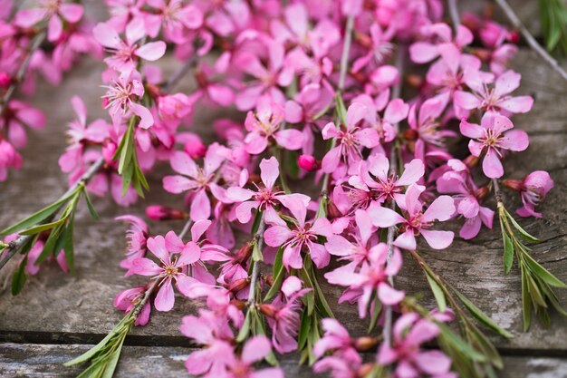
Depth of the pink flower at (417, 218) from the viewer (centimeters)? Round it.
25 cm

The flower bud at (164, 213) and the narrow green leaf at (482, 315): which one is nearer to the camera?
the narrow green leaf

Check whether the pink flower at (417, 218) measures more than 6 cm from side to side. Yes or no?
no

